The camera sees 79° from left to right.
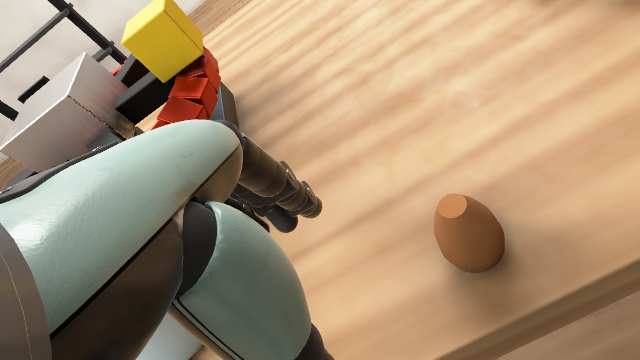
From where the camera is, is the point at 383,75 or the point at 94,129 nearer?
the point at 94,129

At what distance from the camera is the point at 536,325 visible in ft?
0.770

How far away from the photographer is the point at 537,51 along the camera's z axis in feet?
1.051

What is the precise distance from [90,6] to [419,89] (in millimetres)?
4078

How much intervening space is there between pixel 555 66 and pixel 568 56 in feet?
0.039

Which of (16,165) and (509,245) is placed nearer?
(509,245)

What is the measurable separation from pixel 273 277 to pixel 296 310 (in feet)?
0.042

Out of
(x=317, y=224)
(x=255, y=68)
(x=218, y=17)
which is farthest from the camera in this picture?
(x=218, y=17)

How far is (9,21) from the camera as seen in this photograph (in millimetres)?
3433

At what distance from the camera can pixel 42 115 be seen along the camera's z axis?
34.6 cm

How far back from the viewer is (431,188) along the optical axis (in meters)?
0.299

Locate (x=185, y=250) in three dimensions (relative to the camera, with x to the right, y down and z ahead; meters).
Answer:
(-0.028, 0.015, 0.083)

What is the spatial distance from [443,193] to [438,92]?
108 mm

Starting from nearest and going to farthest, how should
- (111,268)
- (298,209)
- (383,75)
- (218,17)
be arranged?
1. (111,268)
2. (298,209)
3. (383,75)
4. (218,17)

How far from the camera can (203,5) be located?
12.027 feet

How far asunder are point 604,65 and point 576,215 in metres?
0.124

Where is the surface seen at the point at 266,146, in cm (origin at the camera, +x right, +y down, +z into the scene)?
(-6.1, -3.8, 44.4)

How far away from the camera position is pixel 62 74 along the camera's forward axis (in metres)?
0.395

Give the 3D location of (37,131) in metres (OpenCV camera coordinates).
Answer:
(-0.254, -0.044, 0.354)

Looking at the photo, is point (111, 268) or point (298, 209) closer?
point (111, 268)

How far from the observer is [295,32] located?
0.568 m

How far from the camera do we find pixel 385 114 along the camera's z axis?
0.372 metres

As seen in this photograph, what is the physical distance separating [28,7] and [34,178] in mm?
4403
